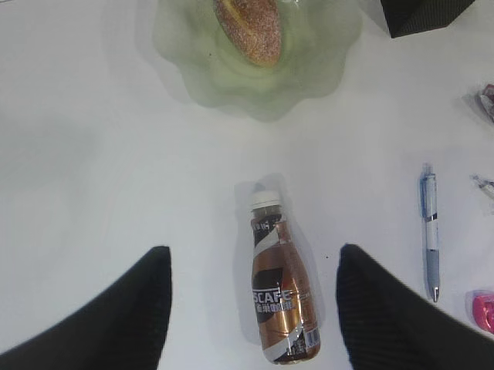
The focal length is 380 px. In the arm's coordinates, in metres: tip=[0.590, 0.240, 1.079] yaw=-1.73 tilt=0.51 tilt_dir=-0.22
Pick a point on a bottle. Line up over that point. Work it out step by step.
Bottle: pixel (283, 304)
Going straight down, the gripper lands at: (240, 240)
Offset right in the image ≈ 0.041 m
Offset up in the image ≈ -0.057 m
Image right, in the arm's axes = (cos(yaw), sin(yaw)) = (cos(-1.73), sin(-1.73)) = (-0.159, -0.987)
Image up, in the arm's axes = (-sin(yaw), cos(yaw)) = (0.987, -0.159)
Move = offset right × image right + offset up × image up = 0.041 × (-0.159, -0.987) + (-0.057) × (0.987, -0.159) = (-0.063, -0.031) m
Target = tip + move = (0.590, 0.240) + (-0.063, -0.031) = (0.527, 0.209) m
Distance to move = √((-0.063)² + (-0.031)²) = 0.070 m
Already lined up (within 0.02 m)? 0.070 ≥ 0.02, so no
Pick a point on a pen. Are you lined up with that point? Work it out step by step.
Pen: pixel (429, 188)
Going straight down, the gripper lands at: (240, 240)
Offset right in the image ≈ 0.209 m
Offset up in the image ≈ 0.059 m
Image right, in the arm's axes = (cos(yaw), sin(yaw)) = (cos(-1.73), sin(-1.73)) = (-0.159, -0.987)
Image up, in the arm's axes = (-sin(yaw), cos(yaw)) = (0.987, -0.159)
Move = offset right × image right + offset up × image up = 0.209 × (-0.159, -0.987) + 0.059 × (0.987, -0.159) = (0.025, -0.216) m
Target = tip + move = (0.590, 0.240) + (0.025, -0.216) = (0.615, 0.024) m
Distance to move = √(0.025² + (-0.216)²) = 0.217 m
Lined up (within 0.02 m)? 0.217 ≥ 0.02, so no
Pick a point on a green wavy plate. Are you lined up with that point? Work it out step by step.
Green wavy plate: pixel (321, 28)
Going straight down, the gripper lands at: (240, 240)
Offset right in the image ≈ 0.092 m
Offset up in the image ≈ 0.243 m
Image right, in the arm's axes = (cos(yaw), sin(yaw)) = (cos(-1.73), sin(-1.73)) = (-0.159, -0.987)
Image up, in the arm's axes = (-sin(yaw), cos(yaw)) = (0.987, -0.159)
Move = offset right × image right + offset up × image up = 0.092 × (-0.159, -0.987) + 0.243 × (0.987, -0.159) = (0.225, -0.129) m
Target = tip + move = (0.590, 0.240) + (0.225, -0.129) = (0.815, 0.111) m
Distance to move = √(0.225² + (-0.129)²) = 0.259 m
Lined up (within 0.02 m)? 0.259 ≥ 0.02, so no
